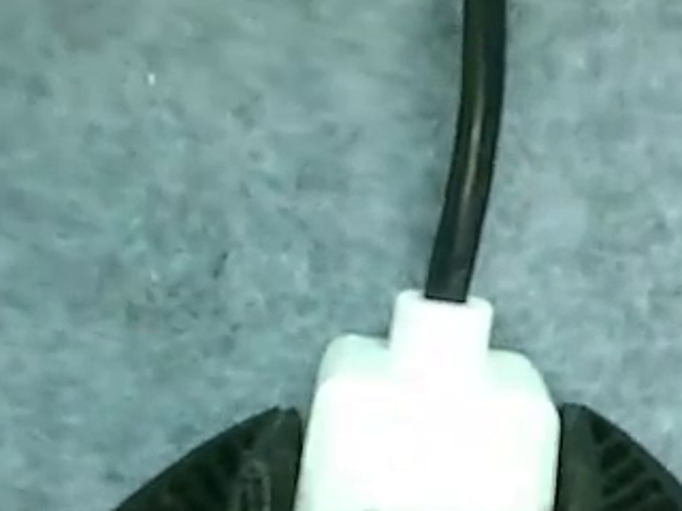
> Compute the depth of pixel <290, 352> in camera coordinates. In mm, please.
About 115 mm
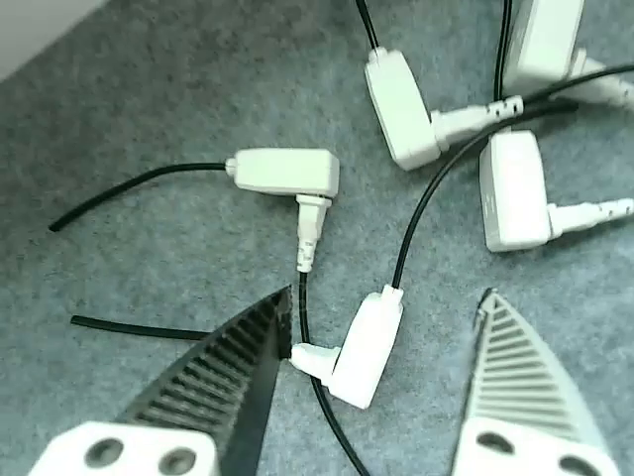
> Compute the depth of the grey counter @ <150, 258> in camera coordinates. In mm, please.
About 261 mm
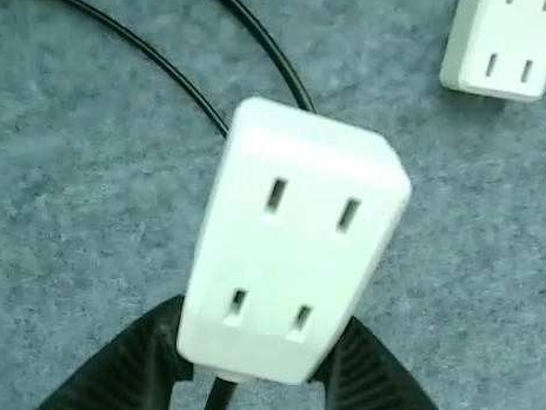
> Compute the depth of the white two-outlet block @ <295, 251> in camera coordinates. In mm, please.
About 97 mm
